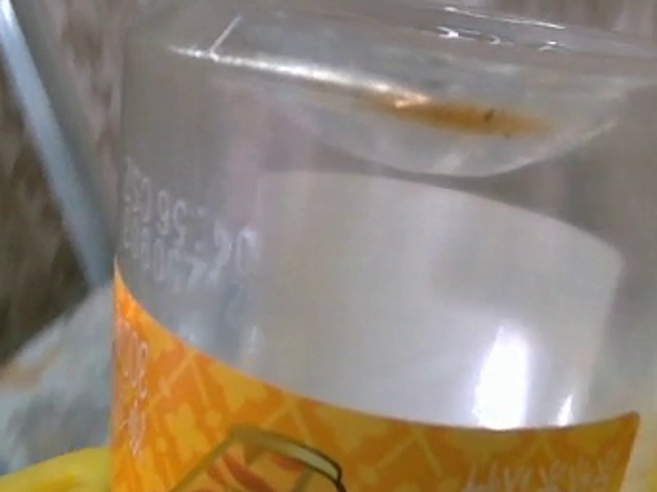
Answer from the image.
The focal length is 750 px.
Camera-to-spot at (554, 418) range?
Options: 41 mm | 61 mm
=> 61 mm
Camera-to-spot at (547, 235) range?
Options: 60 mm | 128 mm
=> 60 mm
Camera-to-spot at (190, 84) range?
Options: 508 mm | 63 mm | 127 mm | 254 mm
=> 63 mm
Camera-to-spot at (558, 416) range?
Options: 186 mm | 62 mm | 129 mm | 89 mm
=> 62 mm
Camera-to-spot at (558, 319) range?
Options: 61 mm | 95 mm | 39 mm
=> 61 mm
